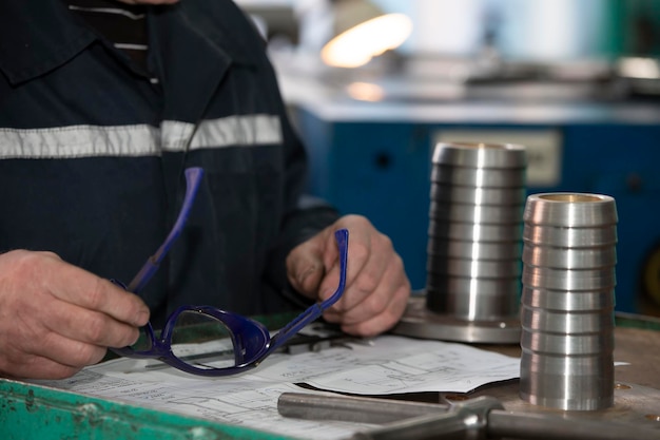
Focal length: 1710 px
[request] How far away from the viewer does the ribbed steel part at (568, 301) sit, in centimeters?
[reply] 118.5 cm
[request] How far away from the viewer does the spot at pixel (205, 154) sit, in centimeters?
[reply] 160.9 cm
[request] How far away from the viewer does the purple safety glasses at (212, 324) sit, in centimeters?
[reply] 137.2 cm
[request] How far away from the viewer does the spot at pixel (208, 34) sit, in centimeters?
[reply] 163.2 cm
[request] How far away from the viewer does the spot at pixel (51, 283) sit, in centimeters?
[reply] 121.5 cm
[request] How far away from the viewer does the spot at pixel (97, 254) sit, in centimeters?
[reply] 150.6 cm
